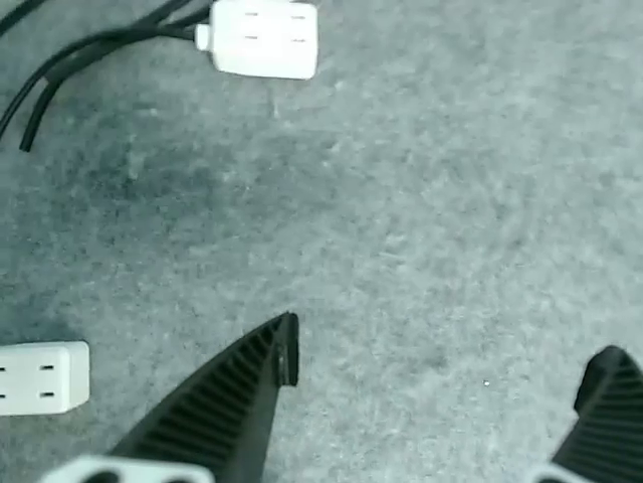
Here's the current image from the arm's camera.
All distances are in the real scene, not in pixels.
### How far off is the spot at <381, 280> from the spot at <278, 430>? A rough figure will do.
about 88mm

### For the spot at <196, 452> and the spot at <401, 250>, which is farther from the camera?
the spot at <401, 250>

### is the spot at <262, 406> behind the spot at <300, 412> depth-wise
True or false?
false

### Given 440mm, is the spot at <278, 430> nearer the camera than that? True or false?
true

